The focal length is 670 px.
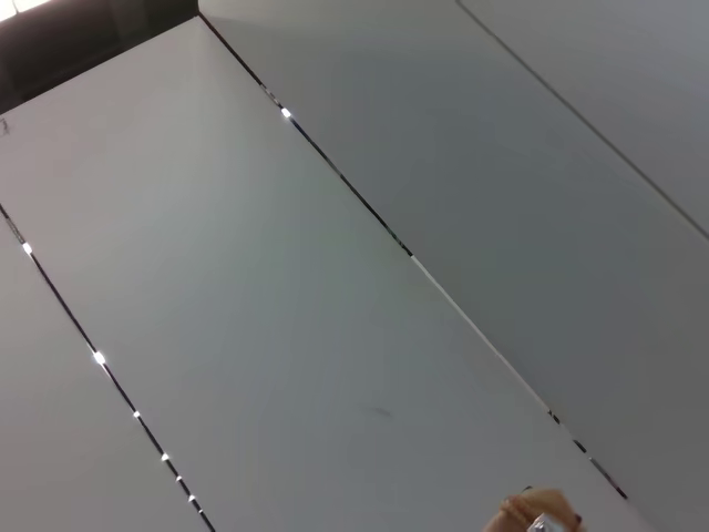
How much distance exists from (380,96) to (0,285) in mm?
527

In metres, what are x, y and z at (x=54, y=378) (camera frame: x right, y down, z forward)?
(-0.367, 0.132, 0.809)

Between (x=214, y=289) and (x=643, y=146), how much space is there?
55.6 centimetres

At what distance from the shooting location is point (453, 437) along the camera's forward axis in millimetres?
817

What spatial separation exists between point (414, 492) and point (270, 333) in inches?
10.26

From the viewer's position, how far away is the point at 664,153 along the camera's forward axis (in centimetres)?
48.7

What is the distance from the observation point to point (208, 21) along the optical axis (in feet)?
3.353

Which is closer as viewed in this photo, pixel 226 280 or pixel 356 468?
pixel 356 468

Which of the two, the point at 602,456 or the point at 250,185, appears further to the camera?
the point at 250,185

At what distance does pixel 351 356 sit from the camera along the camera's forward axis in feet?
2.780

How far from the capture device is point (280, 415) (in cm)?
81.2

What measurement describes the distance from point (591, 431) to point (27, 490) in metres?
0.644

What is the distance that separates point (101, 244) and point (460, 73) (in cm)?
52.3

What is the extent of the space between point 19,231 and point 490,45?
2.123 feet

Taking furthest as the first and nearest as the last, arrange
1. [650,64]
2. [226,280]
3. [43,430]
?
[226,280], [43,430], [650,64]

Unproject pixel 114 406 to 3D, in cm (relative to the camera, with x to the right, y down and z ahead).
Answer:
(-29.3, 16.4, 80.3)

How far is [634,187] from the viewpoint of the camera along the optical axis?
1.735 feet

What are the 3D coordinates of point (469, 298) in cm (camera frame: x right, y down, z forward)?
(13.5, 3.9, 84.4)

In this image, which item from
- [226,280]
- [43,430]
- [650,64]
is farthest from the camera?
[226,280]

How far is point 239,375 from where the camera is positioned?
82.8cm

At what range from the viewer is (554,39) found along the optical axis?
20.06 inches

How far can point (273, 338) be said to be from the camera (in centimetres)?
84.9

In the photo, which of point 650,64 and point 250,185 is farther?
point 250,185
